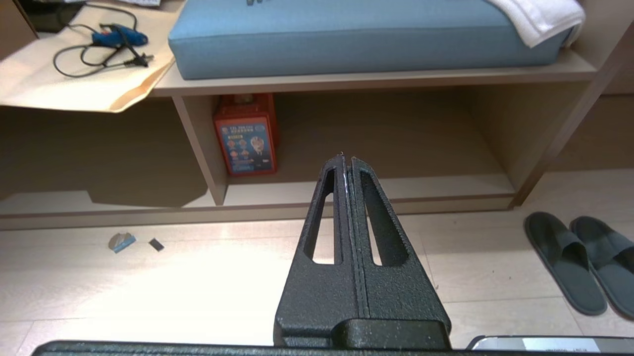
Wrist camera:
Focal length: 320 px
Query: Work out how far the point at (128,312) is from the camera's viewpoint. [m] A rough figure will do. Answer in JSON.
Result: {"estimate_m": 0.73}
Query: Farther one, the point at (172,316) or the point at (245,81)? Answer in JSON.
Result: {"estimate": "point at (172,316)"}
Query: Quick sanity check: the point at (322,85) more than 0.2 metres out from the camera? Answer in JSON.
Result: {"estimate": true}
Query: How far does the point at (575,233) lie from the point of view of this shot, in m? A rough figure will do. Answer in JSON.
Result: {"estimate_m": 0.84}
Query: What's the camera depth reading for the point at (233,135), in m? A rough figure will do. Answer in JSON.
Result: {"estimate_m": 0.81}
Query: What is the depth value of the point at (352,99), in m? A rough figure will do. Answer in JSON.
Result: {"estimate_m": 1.11}
